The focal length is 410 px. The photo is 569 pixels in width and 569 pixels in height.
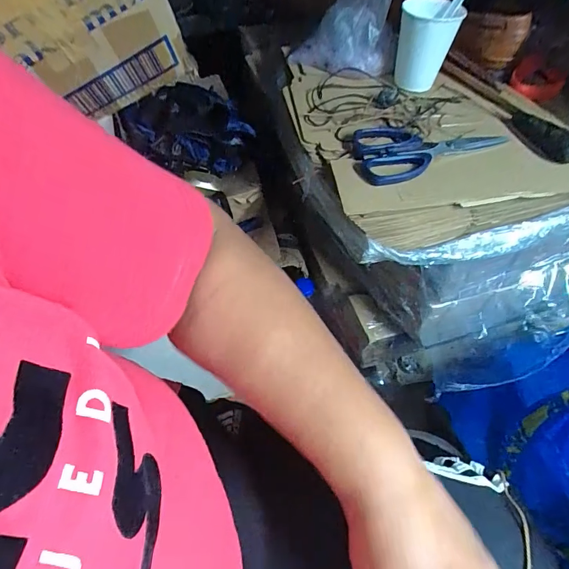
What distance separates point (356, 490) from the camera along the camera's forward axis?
228 mm

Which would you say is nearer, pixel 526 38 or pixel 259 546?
pixel 259 546

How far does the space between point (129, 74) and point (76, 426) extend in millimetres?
402

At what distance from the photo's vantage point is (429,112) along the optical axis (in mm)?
501

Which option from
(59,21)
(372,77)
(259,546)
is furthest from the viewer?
(372,77)

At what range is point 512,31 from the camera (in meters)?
0.490

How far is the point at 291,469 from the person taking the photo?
12.04 inches

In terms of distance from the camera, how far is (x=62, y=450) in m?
0.135

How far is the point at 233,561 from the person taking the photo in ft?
0.791

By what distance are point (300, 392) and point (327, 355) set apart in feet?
0.092

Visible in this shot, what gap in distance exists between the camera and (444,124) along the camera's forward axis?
0.493 metres

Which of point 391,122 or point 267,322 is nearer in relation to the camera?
point 267,322

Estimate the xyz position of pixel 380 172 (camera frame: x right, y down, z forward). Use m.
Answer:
(0.103, -0.120, 0.437)

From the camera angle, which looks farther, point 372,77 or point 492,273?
point 372,77

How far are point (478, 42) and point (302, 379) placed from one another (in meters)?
0.484

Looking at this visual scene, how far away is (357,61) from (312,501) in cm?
51.1

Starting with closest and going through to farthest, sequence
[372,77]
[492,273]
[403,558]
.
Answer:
[403,558] → [492,273] → [372,77]

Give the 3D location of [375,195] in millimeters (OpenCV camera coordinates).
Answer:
(94, -92, 422)

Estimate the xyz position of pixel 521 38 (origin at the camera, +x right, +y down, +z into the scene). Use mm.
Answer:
(289, -300, 498)

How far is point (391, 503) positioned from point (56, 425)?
175mm

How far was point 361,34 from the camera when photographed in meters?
0.510

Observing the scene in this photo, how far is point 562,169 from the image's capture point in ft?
1.458

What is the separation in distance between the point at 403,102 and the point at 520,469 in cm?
50.0
